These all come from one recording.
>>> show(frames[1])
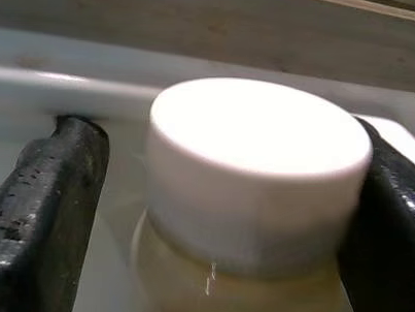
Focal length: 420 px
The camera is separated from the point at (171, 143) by 0.067 m.
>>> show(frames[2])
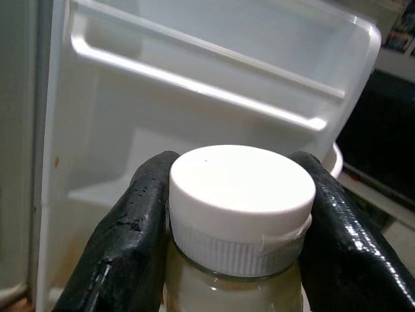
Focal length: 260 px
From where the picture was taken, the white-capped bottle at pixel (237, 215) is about 0.055 m away.
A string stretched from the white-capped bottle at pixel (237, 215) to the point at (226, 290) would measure 0.020 m.
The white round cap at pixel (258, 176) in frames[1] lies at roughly 0.063 m from the camera.
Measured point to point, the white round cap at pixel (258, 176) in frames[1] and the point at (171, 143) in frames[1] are 0.015 m apart.
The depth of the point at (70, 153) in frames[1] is 0.076 m.
